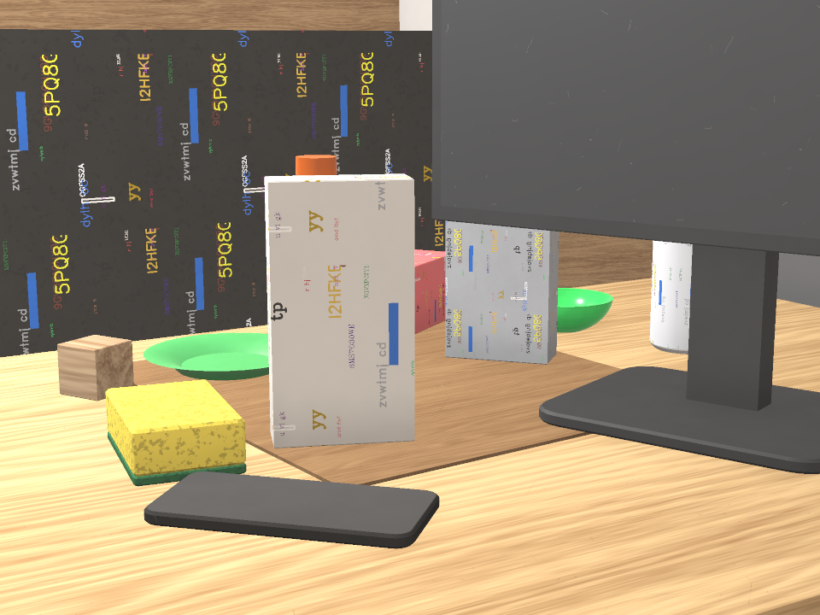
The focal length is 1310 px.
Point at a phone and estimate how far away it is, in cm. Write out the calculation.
Location: (295, 509)
Edge pixels: (158, 497), (428, 521)
Size in pixels = √((428 - 158)² + (521 - 497)²) = 271 px
True size ≈ 16.1 cm
Depth = focal length × true size / size in pixels = 1310 × 16.1 / 271 = 77.8 cm
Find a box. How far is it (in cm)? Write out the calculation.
Location: (341, 308)
Edge pixels: (339, 175), (344, 444)
Size in pixels = √((344 - 339)² + (444 - 175)²) = 269 px
True size ≈ 18.2 cm
Depth = focal length × true size / size in pixels = 1310 × 18.2 / 269 = 88.6 cm
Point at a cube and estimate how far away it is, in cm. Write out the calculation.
Location: (94, 366)
Edge pixels: (58, 369), (132, 366)
Size in pixels = √((132 - 58)² + (369 - 366)²) = 74 px
True size ≈ 5.7 cm
Depth = focal length × true size / size in pixels = 1310 × 5.7 / 74 = 100.9 cm
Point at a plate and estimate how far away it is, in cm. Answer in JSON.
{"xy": [214, 355], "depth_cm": 113.0}
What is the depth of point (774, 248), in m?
0.897
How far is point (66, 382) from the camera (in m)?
1.024
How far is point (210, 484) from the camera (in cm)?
79.3
